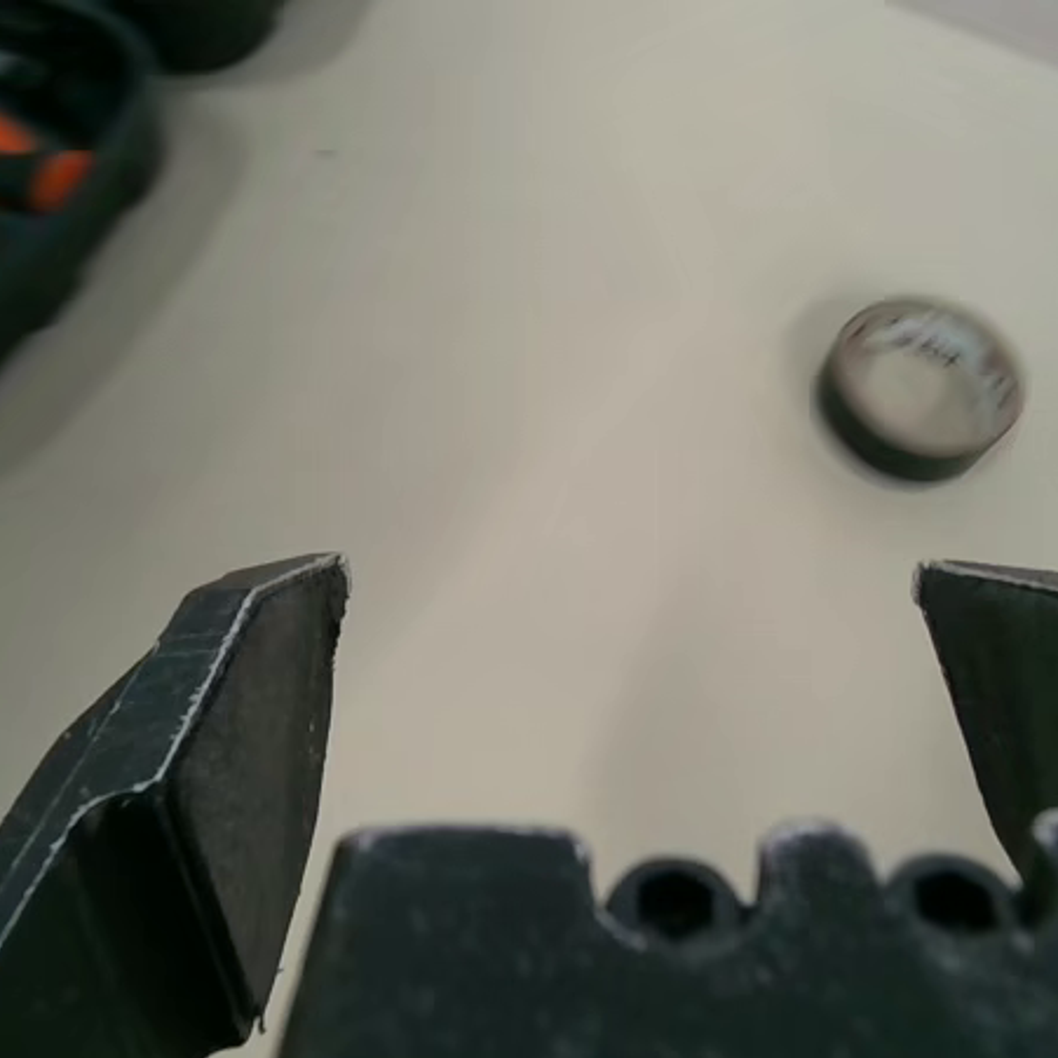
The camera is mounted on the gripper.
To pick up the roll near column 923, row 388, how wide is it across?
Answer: 5.1 cm
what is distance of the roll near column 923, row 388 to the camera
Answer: 25.7 cm
